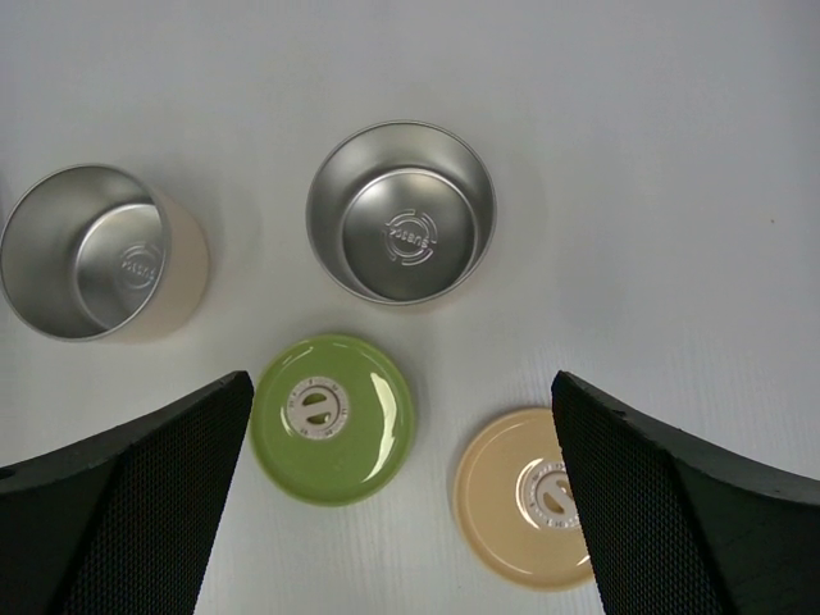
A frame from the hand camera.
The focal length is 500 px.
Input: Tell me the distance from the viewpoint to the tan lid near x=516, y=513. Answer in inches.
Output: Approx. 13 inches
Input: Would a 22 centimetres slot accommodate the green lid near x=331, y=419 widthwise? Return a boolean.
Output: True
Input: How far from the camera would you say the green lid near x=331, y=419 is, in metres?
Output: Approx. 0.34 metres
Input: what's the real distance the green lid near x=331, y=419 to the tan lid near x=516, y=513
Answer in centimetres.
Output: Approx. 14 centimetres
